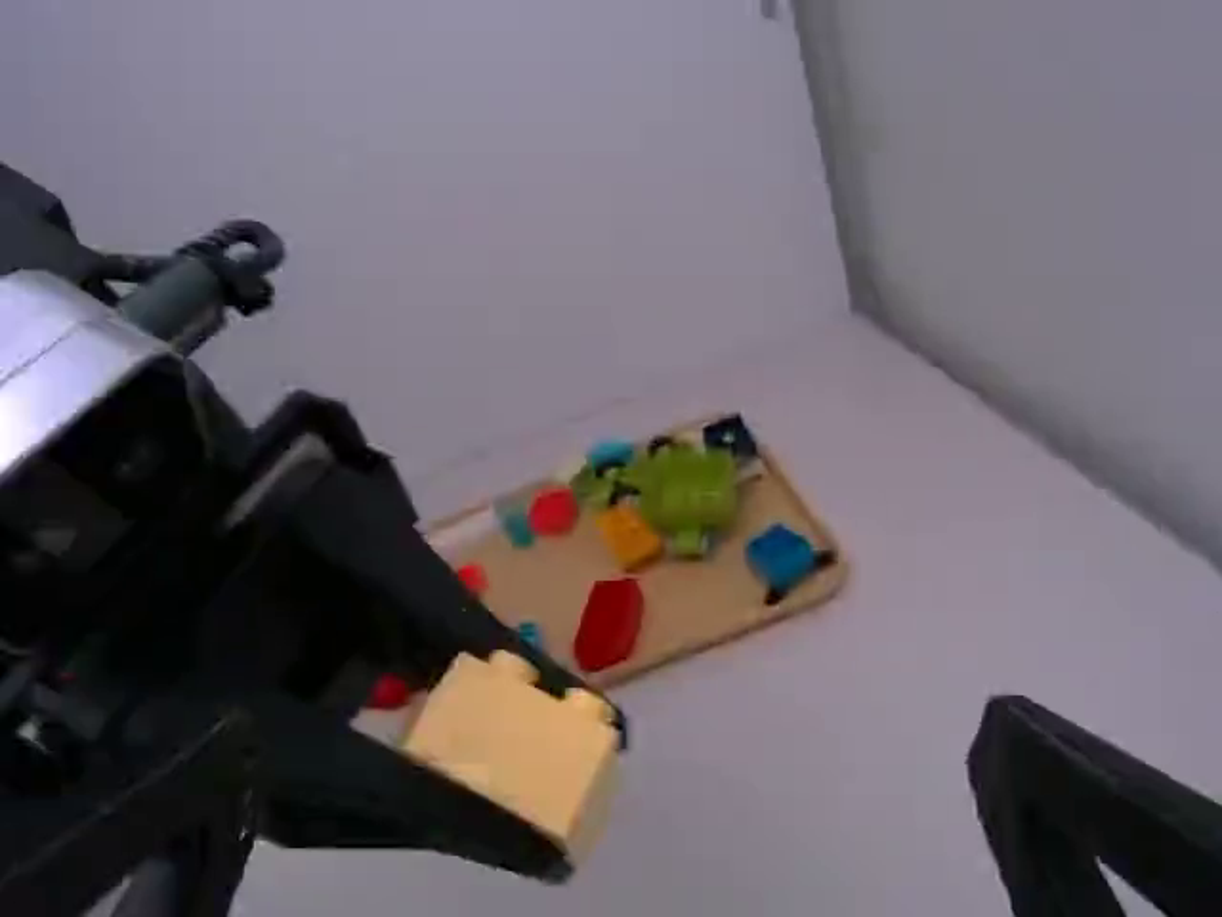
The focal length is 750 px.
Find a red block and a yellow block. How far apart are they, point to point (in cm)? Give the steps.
Red block: pixel (611, 627), depth ≈ 47.8 cm
Yellow block: pixel (510, 746), depth ≈ 12.9 cm
Gap across the image ≈ 5.6 cm
Depth gap = 47.8 - 12.9 = 34.9 cm
Straight-line distance = √(gap across the image² + depth gap²) = √(5.6² + 34.9²) = 35.3 cm
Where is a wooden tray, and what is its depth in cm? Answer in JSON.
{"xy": [715, 602], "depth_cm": 49.7}
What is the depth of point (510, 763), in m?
0.128
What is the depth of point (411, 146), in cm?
67.5
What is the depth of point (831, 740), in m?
0.389
